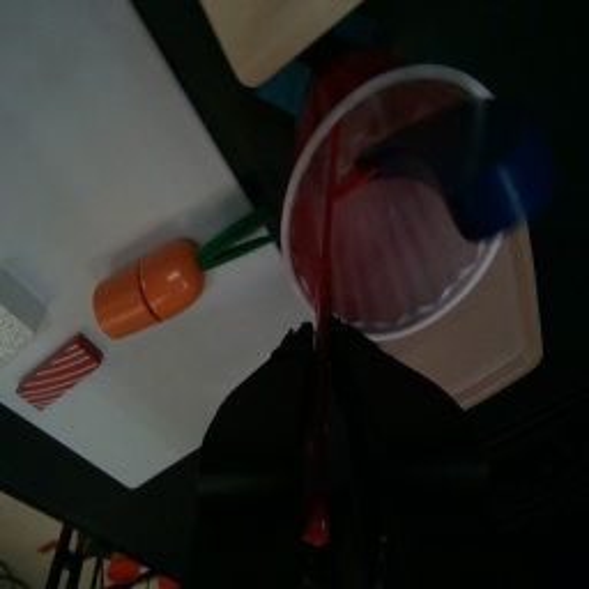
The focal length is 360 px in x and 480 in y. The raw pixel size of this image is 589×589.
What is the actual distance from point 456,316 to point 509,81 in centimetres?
16.1

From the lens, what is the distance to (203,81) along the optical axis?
0.226 m

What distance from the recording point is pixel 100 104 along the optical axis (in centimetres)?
22.2

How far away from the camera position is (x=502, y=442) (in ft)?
1.505

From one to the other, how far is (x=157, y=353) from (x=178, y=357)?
18mm

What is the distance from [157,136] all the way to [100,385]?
193 mm

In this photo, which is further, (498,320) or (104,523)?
(104,523)

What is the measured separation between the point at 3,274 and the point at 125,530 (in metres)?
0.311

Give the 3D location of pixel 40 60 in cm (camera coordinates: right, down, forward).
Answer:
(-14.9, -10.1, 20.8)

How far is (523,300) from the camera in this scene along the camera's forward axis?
34.9 cm

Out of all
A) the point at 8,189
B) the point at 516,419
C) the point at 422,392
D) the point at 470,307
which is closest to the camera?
the point at 422,392

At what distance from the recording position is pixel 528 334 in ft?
1.217

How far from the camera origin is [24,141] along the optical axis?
0.226 metres

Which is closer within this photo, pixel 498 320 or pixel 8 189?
pixel 8 189

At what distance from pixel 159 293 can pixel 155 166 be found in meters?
0.064

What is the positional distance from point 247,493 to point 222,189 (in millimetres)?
209

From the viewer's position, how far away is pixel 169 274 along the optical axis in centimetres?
24.6

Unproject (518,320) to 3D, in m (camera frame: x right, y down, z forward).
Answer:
(0.224, 0.021, 0.361)

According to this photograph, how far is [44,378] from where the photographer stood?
30.4 cm

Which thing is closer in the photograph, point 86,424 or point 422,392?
point 422,392

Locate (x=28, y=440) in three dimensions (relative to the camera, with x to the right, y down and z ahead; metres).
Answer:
(-0.268, 0.111, 0.358)

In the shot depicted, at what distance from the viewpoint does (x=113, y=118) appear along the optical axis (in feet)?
0.743

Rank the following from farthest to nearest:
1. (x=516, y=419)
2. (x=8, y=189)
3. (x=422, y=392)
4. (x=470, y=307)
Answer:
1. (x=516, y=419)
2. (x=470, y=307)
3. (x=8, y=189)
4. (x=422, y=392)
